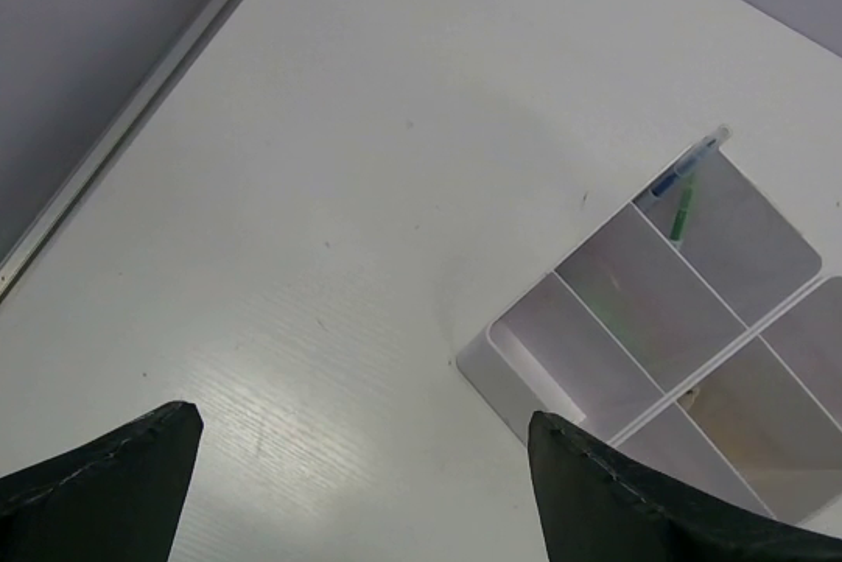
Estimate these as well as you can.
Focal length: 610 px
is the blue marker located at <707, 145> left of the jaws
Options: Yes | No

No

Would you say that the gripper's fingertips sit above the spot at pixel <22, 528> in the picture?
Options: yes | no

yes

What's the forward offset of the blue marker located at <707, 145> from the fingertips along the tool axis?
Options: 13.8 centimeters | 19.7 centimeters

19.7 centimeters

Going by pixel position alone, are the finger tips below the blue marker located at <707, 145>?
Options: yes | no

yes

